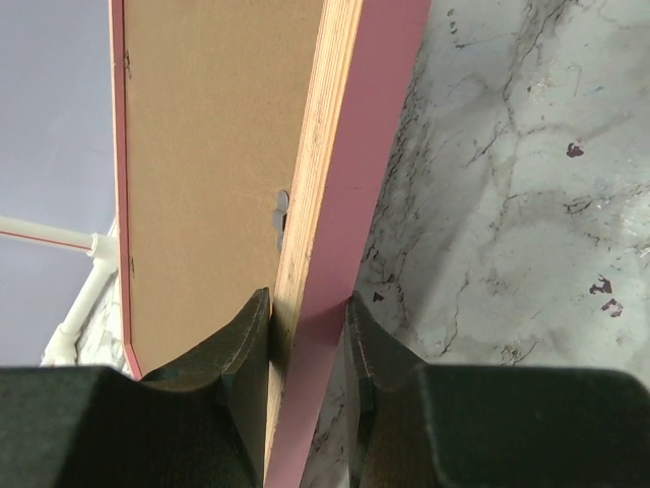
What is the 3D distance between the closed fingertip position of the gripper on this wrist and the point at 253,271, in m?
0.033

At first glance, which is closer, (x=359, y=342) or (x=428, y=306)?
(x=359, y=342)

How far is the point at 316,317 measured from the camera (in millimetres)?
121

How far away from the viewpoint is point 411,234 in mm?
282

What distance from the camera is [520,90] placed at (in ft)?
0.835

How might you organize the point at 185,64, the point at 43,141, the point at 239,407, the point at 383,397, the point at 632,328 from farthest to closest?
the point at 43,141 → the point at 185,64 → the point at 632,328 → the point at 239,407 → the point at 383,397

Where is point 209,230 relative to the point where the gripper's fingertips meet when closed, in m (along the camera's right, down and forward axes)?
(-0.055, -0.029, 0.059)

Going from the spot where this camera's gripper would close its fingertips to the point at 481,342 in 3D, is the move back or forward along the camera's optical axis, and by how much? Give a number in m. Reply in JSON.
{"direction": "forward", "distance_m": 0.085}

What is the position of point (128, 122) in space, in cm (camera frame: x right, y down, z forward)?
(-17.7, -11.2, 35.0)

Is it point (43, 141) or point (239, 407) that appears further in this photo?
point (43, 141)

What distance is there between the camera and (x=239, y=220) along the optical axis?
174 mm

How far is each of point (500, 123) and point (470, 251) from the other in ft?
0.285

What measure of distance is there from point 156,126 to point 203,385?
10.16 inches

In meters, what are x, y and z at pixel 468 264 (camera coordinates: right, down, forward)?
(0.088, 0.010, 0.251)

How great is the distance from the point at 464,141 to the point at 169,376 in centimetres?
25.4

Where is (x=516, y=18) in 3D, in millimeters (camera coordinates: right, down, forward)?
(128, -157, 268)

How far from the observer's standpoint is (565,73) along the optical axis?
239mm

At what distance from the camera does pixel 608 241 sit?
205 millimetres

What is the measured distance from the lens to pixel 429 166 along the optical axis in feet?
0.938

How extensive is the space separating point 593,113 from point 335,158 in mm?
204

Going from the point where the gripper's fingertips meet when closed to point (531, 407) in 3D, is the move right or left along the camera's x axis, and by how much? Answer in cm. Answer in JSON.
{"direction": "right", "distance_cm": 2.3}

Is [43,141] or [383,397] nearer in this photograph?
[383,397]

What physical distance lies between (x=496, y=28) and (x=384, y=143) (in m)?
0.240

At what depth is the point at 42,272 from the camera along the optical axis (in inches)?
24.31

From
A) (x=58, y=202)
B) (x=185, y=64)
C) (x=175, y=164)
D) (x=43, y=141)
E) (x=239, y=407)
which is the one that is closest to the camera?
(x=239, y=407)

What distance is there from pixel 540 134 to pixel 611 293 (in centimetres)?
10.2

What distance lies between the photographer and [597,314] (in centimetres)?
20.1
